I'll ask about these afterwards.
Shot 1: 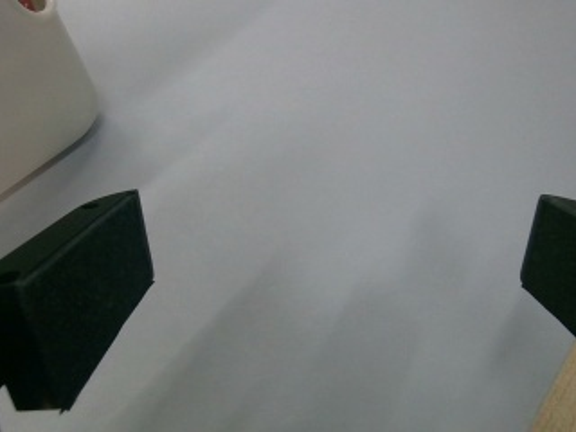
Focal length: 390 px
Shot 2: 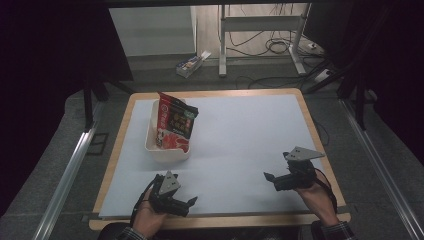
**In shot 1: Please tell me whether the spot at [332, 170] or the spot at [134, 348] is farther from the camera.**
spot at [332, 170]

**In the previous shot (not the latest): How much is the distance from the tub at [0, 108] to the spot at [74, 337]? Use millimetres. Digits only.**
104

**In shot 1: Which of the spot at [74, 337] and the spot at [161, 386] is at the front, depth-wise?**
spot at [74, 337]

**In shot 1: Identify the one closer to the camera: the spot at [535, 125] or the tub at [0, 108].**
tub at [0, 108]

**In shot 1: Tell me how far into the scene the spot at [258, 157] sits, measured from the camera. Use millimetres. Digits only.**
161

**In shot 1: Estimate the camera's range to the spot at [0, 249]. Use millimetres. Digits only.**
146

